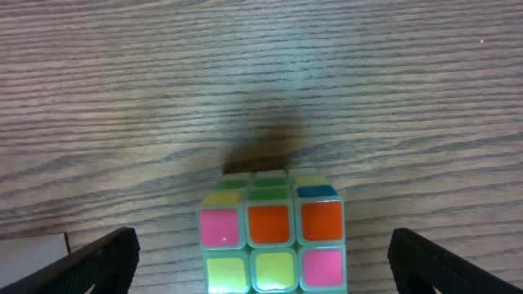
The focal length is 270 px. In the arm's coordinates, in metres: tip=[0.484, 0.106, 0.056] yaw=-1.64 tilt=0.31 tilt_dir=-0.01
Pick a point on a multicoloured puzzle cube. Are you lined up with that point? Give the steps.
Multicoloured puzzle cube: pixel (271, 216)
Going straight down, the gripper lands at: (259, 236)
Offset right in the picture ≈ 0.004 m
Offset up in the picture ≈ 0.008 m
Picture right, in the arm's axes = (cos(yaw), sin(yaw)) = (cos(-1.64), sin(-1.64)) = (-0.069, -0.998)
Picture up, in the arm's axes = (-sin(yaw), cos(yaw)) = (0.998, -0.069)
Move = offset right * picture right + offset up * picture up = 0.004 * (-0.069, -0.998) + 0.008 * (0.998, -0.069) = (0.008, -0.005) m
New position = tip + move = (0.484, 0.106) + (0.008, -0.005) = (0.492, 0.101) m
Length of the move = sqrt(0.008^2 + (-0.005)^2) = 0.009 m
Lined up (within 0.02 m)? 0.009 < 0.02, so yes
